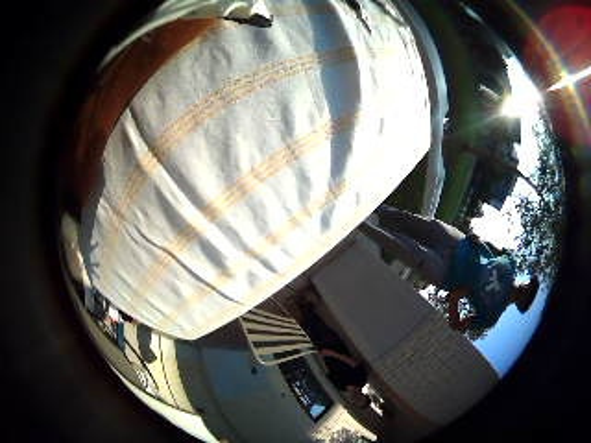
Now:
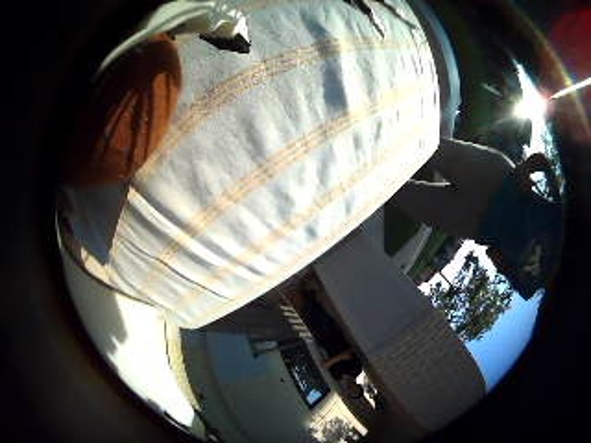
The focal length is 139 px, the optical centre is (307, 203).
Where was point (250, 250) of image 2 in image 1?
[267, 239]
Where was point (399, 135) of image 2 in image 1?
[399, 133]
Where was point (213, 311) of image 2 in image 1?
[218, 317]
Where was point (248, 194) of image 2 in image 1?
[275, 174]
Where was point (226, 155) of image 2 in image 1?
[260, 130]
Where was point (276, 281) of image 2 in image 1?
[286, 280]
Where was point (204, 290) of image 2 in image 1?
[211, 291]
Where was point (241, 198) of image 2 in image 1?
[267, 177]
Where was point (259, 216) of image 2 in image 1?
[281, 200]
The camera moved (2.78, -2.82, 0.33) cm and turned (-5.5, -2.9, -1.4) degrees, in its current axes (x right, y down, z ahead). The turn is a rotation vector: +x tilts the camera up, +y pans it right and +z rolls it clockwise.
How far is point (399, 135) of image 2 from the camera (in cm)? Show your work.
Match in image 1: (399, 133)
Lens distortion: too large to triangulate
Depth by eye ~ 15.0 cm
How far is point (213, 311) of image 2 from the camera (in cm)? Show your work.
Match in image 1: (218, 317)
Lens distortion: too large to triangulate
Depth by eye ~ 17.4 cm
